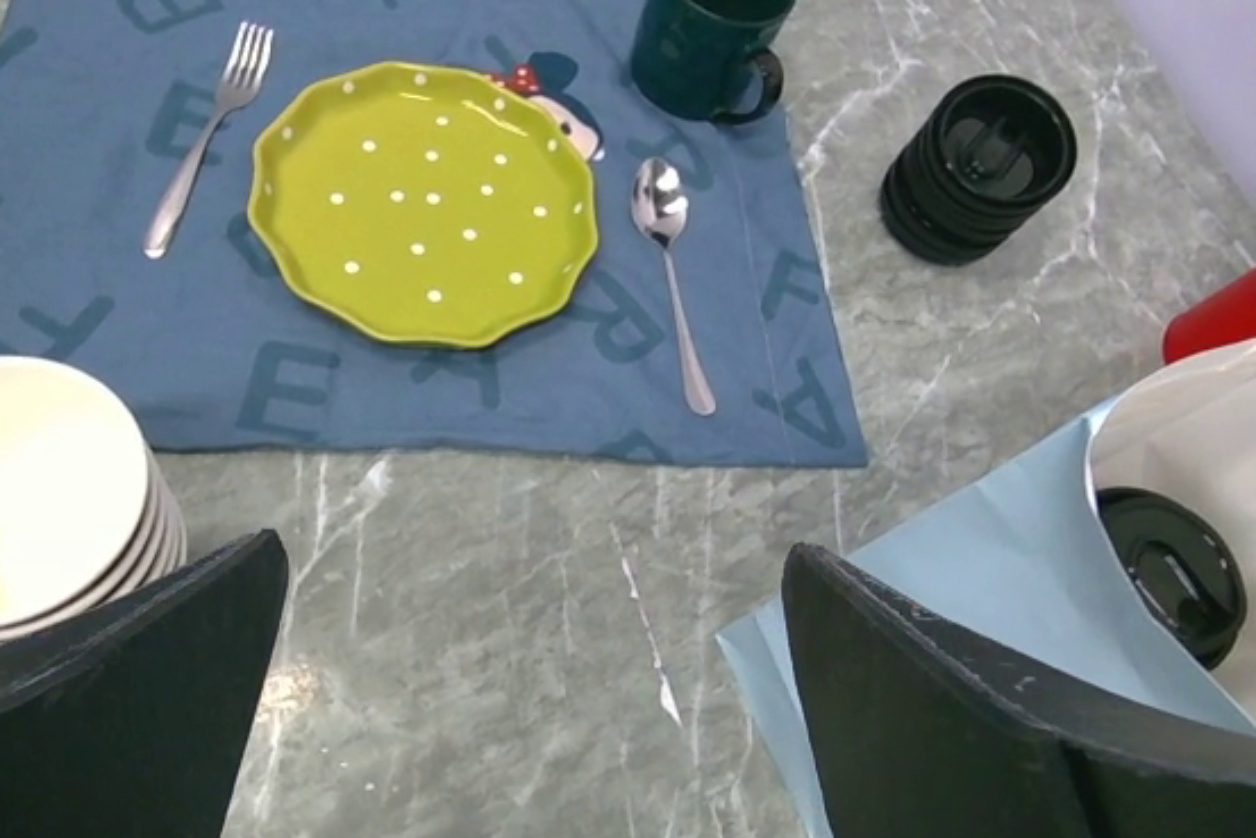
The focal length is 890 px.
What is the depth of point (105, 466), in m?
0.314
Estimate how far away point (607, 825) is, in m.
0.412
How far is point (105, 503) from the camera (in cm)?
33.0
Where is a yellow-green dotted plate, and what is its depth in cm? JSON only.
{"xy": [423, 203], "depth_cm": 51.4}
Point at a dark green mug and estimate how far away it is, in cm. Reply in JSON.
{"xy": [712, 21], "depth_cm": 52.1}
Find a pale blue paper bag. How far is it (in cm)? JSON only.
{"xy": [1002, 575], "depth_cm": 26.8}
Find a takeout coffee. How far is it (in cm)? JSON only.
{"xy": [1173, 568], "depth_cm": 38.2}
